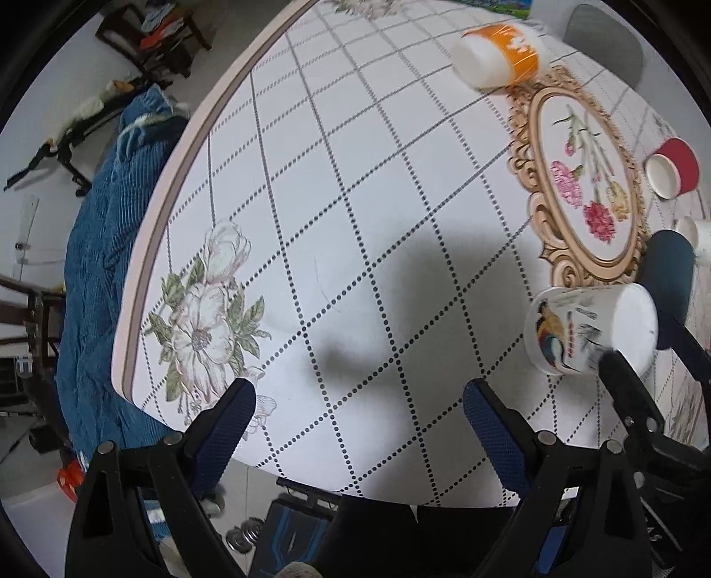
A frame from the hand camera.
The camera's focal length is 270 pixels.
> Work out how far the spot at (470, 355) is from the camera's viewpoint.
179 mm, roughly.
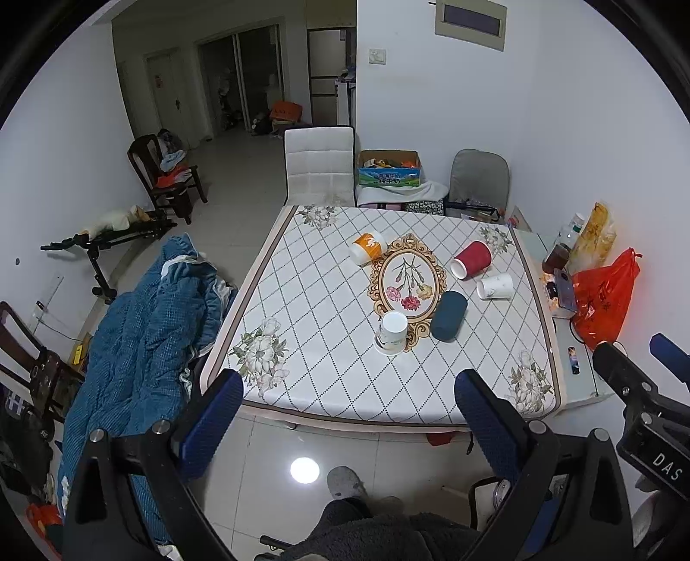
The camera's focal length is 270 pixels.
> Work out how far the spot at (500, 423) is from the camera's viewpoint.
71 mm, roughly.
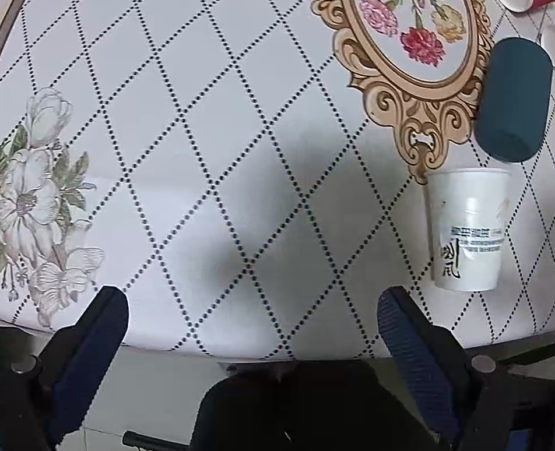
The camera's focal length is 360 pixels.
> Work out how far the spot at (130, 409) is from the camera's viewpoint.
889 mm, roughly.
